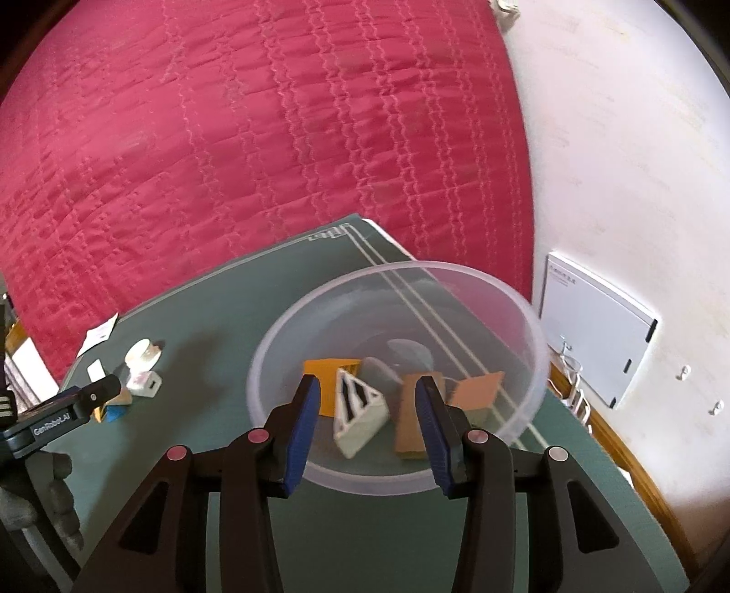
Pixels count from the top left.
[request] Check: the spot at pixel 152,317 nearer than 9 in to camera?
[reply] no
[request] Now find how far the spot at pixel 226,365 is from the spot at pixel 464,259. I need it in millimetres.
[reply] 608 mm
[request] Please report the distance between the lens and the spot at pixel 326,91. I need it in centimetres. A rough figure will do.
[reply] 44 cm
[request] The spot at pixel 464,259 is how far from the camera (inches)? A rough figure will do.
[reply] 27 in
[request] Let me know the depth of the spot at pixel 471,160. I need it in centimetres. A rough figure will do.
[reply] 57 cm
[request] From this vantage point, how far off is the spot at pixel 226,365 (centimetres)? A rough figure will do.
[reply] 28 cm
